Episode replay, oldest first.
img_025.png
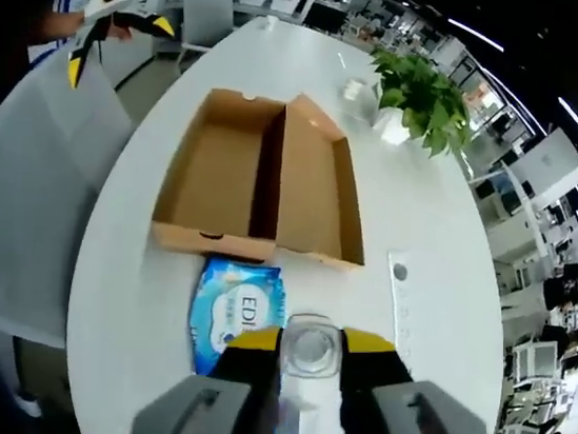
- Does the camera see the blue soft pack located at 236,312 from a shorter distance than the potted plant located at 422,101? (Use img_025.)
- Yep.
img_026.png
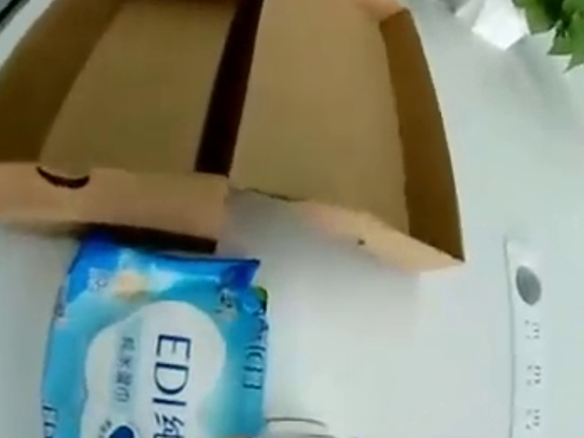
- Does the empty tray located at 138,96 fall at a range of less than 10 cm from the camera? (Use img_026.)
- Nope.
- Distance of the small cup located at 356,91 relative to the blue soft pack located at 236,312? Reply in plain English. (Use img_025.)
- As the crow flies, the blue soft pack located at 236,312 to the small cup located at 356,91 is 74.4 cm.
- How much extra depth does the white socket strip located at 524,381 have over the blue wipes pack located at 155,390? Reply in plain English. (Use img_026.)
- Behind the blue wipes pack located at 155,390, at a greater camera distance, sits the white socket strip located at 524,381, by 9.3 cm.
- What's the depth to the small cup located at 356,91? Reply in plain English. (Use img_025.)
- The small cup located at 356,91 appears at a camera distance of 65.3 cm.
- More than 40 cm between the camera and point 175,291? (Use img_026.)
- Nope.
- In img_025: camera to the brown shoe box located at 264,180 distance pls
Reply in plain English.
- The brown shoe box located at 264,180 lies at roughly 38.0 cm from the camera.
